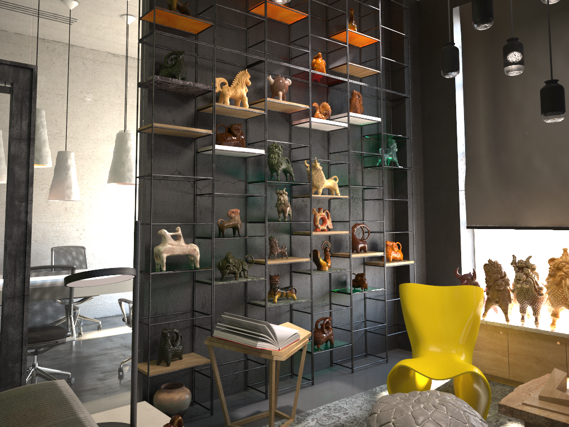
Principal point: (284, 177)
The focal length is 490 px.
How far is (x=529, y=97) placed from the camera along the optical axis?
184 inches

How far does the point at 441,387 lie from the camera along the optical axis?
4092mm

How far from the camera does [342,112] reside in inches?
198

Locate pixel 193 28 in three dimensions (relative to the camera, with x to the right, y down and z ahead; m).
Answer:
(-0.72, -1.17, 3.86)

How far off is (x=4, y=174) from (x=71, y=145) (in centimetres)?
45

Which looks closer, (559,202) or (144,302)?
(144,302)

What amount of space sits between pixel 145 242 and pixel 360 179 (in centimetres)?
243

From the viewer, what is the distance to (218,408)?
12.1 ft

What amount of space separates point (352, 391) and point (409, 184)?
229 centimetres

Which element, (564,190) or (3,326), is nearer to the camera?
(3,326)

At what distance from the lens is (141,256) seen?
3619 mm

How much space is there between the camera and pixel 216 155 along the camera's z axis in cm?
404

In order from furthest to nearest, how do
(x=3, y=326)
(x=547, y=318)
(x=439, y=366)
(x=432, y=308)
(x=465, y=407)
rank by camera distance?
(x=547, y=318)
(x=432, y=308)
(x=439, y=366)
(x=3, y=326)
(x=465, y=407)

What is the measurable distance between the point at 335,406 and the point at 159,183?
7.00 ft

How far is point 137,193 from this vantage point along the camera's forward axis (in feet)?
12.0

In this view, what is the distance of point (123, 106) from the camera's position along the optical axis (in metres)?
3.62

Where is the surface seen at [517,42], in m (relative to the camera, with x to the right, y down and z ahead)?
(1.49, -0.87, 3.15)

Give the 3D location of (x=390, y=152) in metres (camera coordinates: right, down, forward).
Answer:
(1.13, -0.27, 5.23)

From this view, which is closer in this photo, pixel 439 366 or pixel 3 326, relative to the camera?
pixel 3 326

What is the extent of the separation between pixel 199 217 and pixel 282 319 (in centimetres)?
124

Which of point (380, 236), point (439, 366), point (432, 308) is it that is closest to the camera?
point (439, 366)

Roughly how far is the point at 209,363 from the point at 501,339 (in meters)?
2.46

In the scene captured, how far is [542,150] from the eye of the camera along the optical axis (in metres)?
4.57
